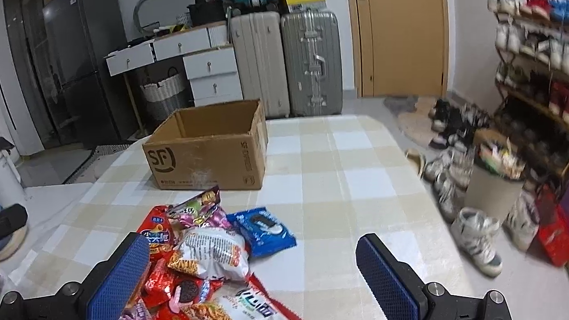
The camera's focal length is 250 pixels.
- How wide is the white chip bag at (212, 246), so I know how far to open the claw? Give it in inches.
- About 3.6 in
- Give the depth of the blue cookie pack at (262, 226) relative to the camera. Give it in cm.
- About 34.5 cm
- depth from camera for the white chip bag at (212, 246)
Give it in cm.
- About 28.6 cm
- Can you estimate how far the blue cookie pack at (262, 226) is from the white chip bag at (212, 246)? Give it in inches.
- About 3.4 in
